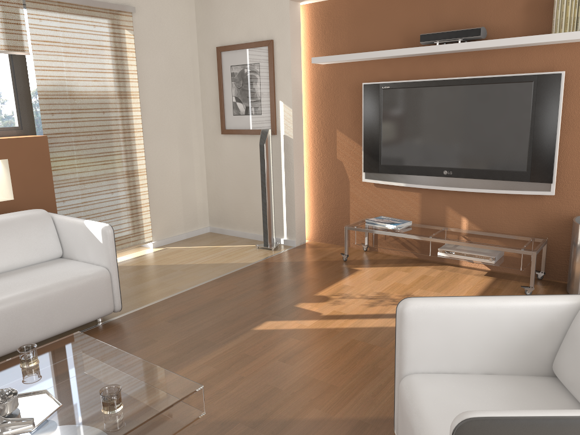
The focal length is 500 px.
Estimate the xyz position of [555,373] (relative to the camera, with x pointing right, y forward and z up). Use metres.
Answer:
(0.97, 1.82, -0.57)

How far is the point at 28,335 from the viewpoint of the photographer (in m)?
2.88

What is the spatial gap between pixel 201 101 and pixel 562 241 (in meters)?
3.74

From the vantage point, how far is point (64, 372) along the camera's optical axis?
213cm

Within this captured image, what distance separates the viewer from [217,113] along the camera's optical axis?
534 centimetres

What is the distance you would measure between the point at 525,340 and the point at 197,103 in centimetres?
436

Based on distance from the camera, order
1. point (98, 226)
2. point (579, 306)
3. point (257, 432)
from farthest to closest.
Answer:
point (98, 226) > point (257, 432) > point (579, 306)

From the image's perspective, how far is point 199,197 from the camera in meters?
5.58

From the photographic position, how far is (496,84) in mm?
3775

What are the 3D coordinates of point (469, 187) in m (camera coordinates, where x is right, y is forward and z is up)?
(1.45, 4.06, 0.24)

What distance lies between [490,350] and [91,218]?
3710 mm

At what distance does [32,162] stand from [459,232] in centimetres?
345

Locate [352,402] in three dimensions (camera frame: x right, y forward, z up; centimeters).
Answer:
(30, 237, -87)

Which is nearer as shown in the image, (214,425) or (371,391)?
(214,425)

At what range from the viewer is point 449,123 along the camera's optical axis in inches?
159

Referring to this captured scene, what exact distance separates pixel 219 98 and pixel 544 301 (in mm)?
4105

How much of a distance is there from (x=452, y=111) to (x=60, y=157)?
10.7 feet

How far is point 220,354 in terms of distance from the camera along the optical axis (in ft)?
9.42

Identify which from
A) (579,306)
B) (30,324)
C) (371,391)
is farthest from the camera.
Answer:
(30,324)

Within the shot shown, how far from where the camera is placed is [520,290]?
370 cm

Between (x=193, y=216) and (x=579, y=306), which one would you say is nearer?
(x=579, y=306)

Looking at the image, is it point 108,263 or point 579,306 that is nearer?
point 579,306

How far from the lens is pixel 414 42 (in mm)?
4180
